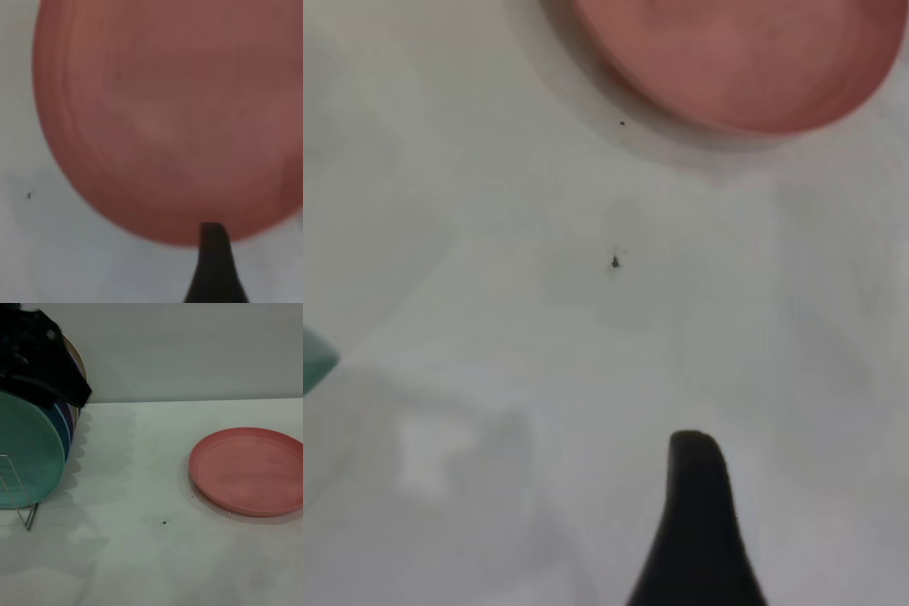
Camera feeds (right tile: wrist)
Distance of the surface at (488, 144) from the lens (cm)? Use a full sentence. Measured from the camera, the surface at (488, 144) is 34.1 cm away.
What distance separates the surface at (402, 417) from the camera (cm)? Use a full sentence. The surface at (402, 417) is at a depth of 31.0 cm.
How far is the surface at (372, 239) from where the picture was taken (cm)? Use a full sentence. From where the picture was taken, the surface at (372, 239) is about 31.5 cm away.
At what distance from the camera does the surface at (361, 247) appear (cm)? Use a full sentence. The surface at (361, 247) has a depth from the camera of 31.3 cm.
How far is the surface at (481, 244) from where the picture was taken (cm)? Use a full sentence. The camera depth at the surface at (481, 244) is 33.4 cm.
